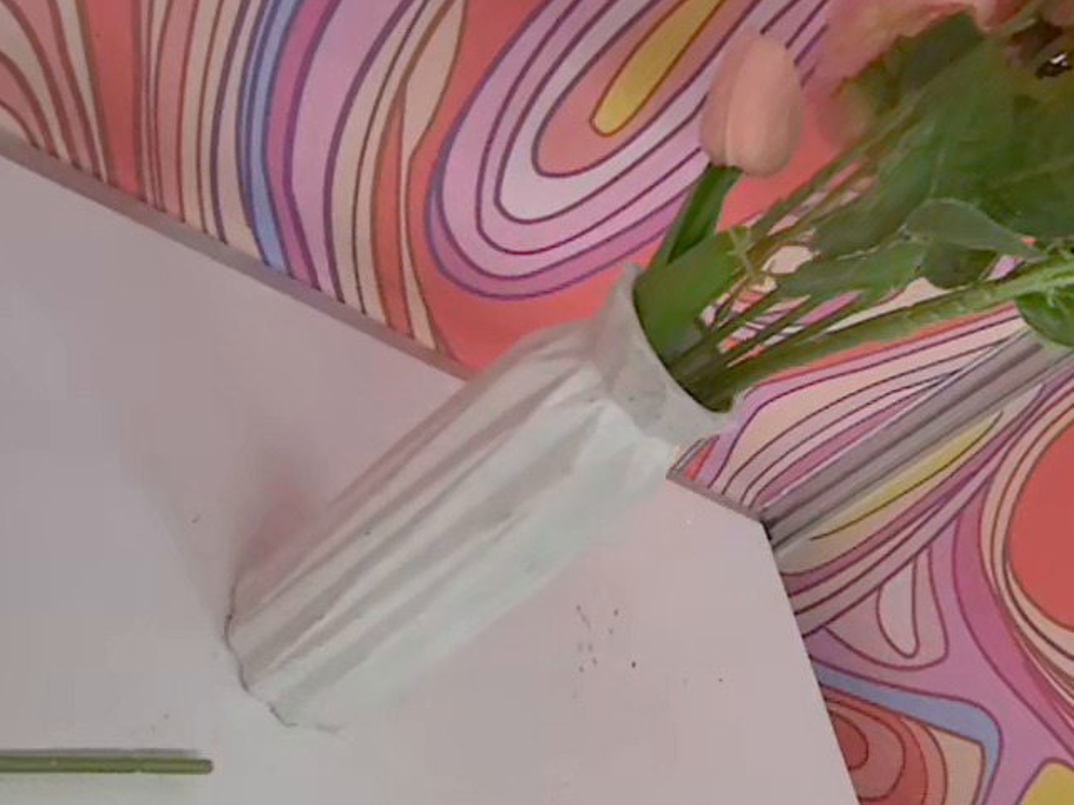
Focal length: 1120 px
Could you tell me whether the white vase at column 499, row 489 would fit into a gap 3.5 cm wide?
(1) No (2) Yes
(1)
